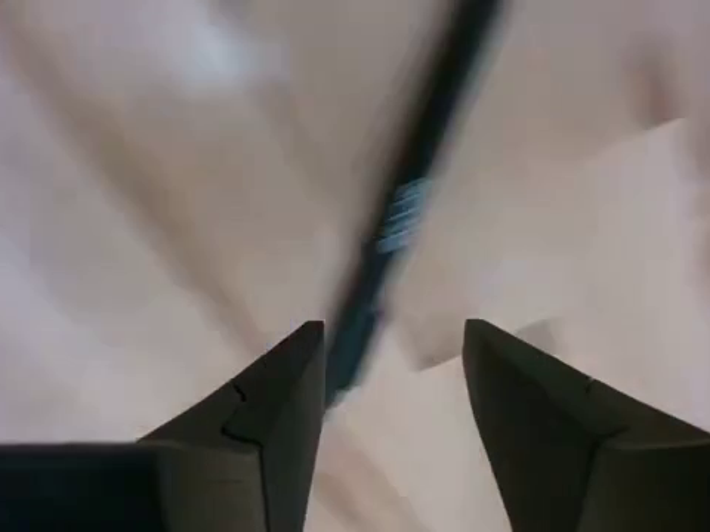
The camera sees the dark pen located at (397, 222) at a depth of 117 mm.
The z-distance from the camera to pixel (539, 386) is 74 mm.
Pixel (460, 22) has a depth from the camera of 101 mm.
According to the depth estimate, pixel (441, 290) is 135 mm from the camera.
